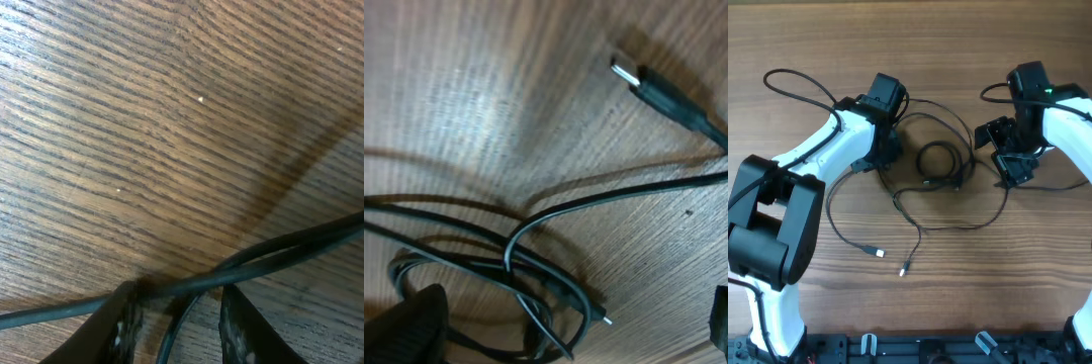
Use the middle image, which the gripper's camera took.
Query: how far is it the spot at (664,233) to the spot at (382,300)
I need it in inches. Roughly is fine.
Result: The distance is about 7in.
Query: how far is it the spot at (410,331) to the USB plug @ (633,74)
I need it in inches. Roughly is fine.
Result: The distance is about 3in.
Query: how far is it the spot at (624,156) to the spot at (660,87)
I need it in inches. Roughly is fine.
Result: The distance is about 1in.
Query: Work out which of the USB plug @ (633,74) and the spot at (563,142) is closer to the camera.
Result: The USB plug @ (633,74) is closer.
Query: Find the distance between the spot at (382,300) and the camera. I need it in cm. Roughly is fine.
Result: That's 21cm.
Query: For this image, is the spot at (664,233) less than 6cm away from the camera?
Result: no
